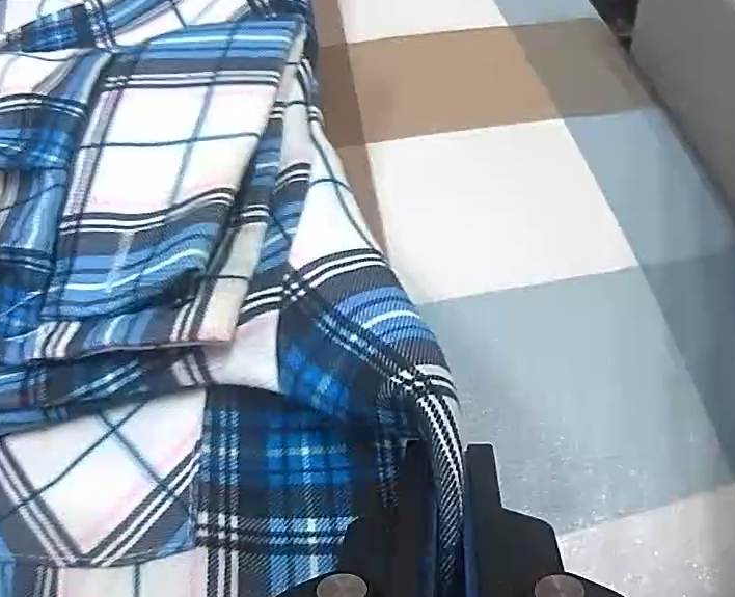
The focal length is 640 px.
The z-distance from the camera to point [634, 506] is 0.119 m.
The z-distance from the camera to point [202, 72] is 0.173 m.
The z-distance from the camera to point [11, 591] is 0.114 m.
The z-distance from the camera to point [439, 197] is 0.173 m.
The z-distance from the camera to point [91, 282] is 0.144 m.
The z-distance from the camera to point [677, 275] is 0.151 m.
